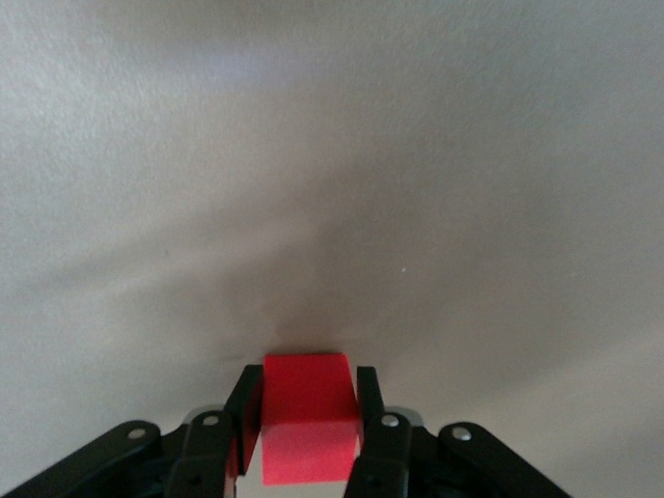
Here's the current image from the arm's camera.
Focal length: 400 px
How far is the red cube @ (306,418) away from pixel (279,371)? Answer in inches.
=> 0.9 inches
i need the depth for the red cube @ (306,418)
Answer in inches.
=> 5.5 inches
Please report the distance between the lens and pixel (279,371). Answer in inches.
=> 6.2 inches
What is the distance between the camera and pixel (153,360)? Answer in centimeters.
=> 15.3 centimeters
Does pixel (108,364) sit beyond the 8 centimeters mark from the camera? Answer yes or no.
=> yes
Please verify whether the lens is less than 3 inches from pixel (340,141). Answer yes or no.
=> no
